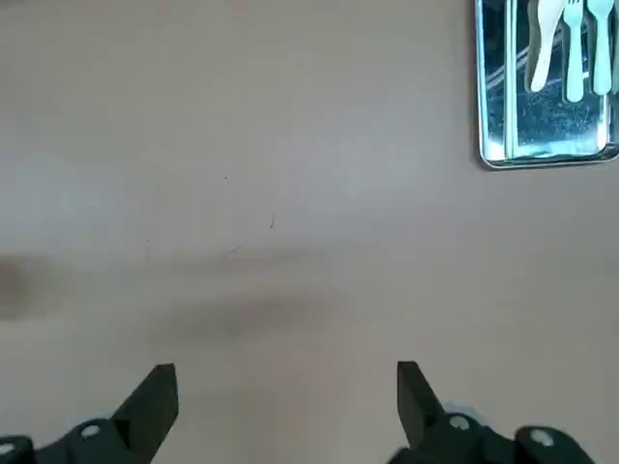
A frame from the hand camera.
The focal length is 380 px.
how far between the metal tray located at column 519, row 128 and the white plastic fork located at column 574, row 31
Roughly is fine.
15 cm.
